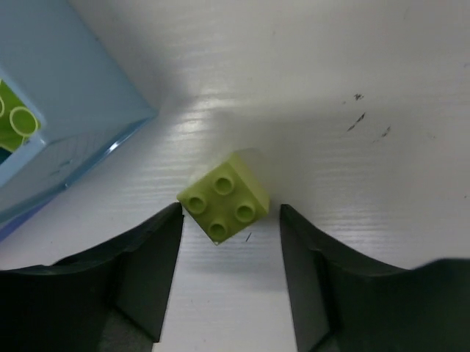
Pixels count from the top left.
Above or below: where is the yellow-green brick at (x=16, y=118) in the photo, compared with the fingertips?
Above.
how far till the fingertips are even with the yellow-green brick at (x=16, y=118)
About 0.6 in.
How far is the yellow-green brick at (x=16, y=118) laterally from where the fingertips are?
Left: 3.6 in.
